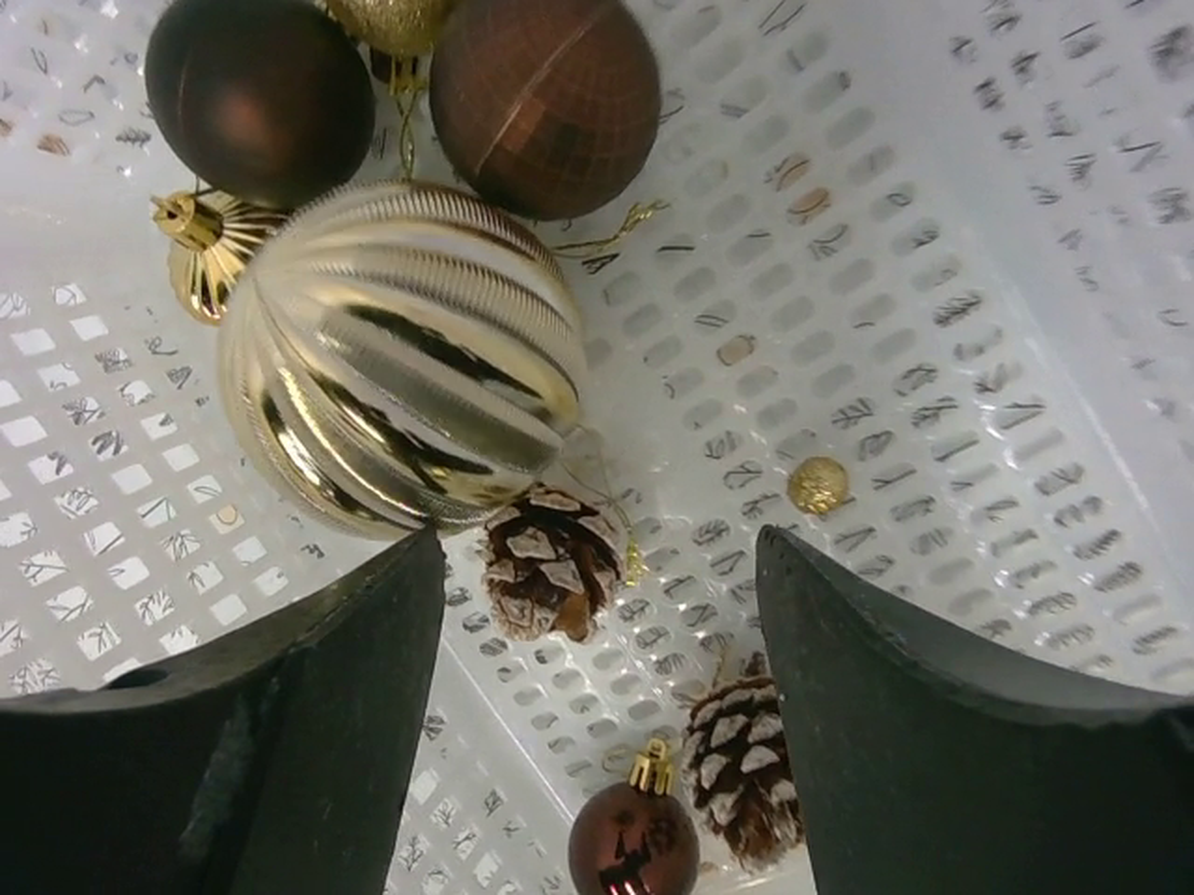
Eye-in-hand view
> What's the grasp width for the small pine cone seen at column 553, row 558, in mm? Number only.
33
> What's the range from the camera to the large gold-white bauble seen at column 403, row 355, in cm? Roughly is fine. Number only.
13
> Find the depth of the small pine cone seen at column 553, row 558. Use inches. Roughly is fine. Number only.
7
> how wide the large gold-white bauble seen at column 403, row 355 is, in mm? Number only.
72
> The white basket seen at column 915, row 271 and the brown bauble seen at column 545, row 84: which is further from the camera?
white basket
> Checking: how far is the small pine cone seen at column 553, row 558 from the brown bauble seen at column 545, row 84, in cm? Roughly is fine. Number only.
10
